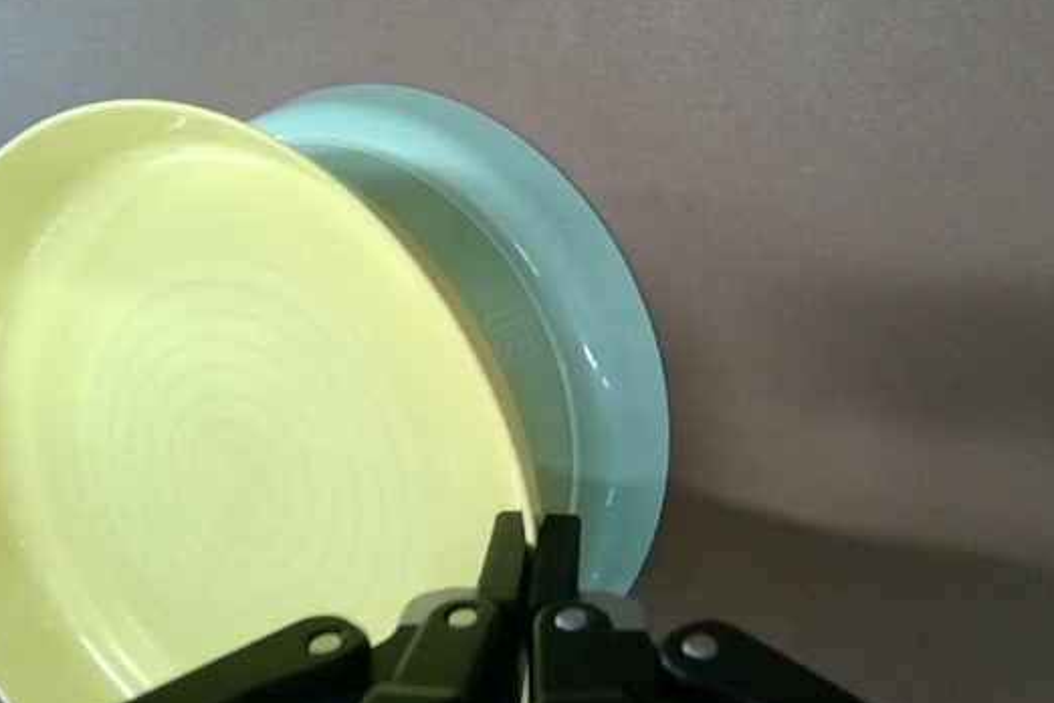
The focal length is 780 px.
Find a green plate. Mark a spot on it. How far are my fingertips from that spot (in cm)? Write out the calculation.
Where the fingertips would meet: pixel (543, 564), depth ≈ 16.4 cm
Green plate: pixel (550, 318), depth ≈ 19.5 cm
Ahead = object depth - fingertip depth = 19.5 - 16.4 = 3.1 cm
Right of the fingertips ≈ 0.0 cm
Down from the fingertips ≈ -5.0 cm
Straight-line distance = √(ahead² + right² + down²) = √(3.1² + 0.0² + (-5.0)²) = 5.9 cm
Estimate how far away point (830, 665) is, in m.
0.187
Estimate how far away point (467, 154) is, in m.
0.202
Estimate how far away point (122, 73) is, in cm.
24.9
